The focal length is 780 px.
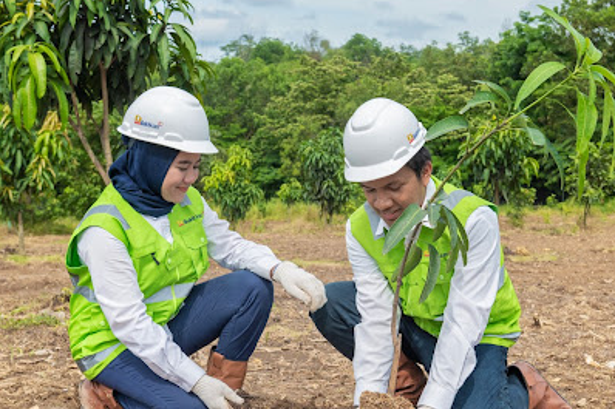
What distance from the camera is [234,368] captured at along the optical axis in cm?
302

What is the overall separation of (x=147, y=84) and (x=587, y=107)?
2804 mm

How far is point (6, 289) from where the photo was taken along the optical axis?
722 cm

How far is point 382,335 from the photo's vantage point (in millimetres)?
2721

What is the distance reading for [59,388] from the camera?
3.65 metres

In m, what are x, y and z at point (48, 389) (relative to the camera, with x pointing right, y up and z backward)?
(-1.19, -0.85, -3.62)

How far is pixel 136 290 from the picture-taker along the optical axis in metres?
2.72

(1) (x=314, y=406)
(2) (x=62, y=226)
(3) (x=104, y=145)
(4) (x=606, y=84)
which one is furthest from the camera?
(2) (x=62, y=226)

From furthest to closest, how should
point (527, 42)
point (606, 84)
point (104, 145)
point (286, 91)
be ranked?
point (286, 91) → point (527, 42) → point (104, 145) → point (606, 84)

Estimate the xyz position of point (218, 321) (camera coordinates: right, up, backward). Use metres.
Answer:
(-0.34, -0.45, -3.00)

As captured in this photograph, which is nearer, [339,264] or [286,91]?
[339,264]

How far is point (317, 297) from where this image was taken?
2922 mm

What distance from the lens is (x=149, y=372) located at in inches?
112

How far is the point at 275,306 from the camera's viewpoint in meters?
5.92

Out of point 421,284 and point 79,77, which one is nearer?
point 421,284

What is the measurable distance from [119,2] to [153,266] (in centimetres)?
195

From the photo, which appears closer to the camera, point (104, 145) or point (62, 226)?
point (104, 145)

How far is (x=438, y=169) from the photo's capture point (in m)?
24.6

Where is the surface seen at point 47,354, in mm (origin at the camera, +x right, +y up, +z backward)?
(-1425, -823, -4331)

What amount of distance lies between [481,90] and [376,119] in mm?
349

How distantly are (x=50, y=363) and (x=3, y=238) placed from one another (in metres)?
12.6

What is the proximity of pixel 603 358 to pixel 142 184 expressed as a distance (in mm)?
2717

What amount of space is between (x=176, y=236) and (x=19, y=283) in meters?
5.27
